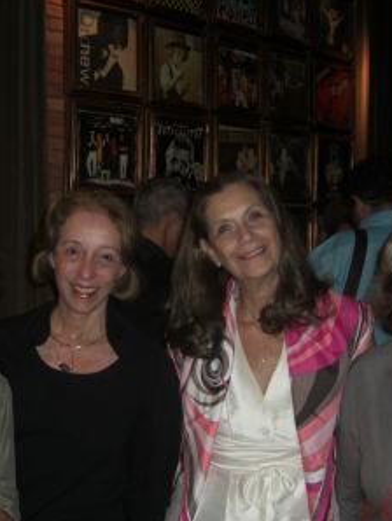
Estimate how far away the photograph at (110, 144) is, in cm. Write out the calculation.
Edge pixels: (106, 112), (106, 185)
Physical size ≈ 31.6 cm
Apparent size = 185 - 112 = 73 px
Focal length ≈ 790 px
Distance = focal length × physical size / apparent size = 790 × 31.6 / 73 = 342.0 cm
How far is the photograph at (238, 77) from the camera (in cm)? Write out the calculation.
Edge pixels: (238, 48), (237, 109)
Physical size ≈ 30.3 cm
Apparent size = √((238 - 237)² + (109 - 48)²) = 61 px
Distance = focal length × physical size / apparent size = 790 × 30.3 / 61 = 392.4 cm
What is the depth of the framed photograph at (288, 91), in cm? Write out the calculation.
Edge pixels: (286, 55), (284, 120)
Physical size ≈ 35.5 cm
Apparent size = √((286 - 284)² + (120 - 55)²) = 65 px
Distance = focal length × physical size / apparent size = 790 × 35.5 / 65 = 431.5 cm
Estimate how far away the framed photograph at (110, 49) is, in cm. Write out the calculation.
Edge pixels: (106, 10), (107, 91)
Physical size ≈ 34.4 cm
Apparent size = √((107 - 106)² + (91 - 10)²) = 81 px
Distance = focal length × physical size / apparent size = 790 × 34.4 / 81 = 335.5 cm
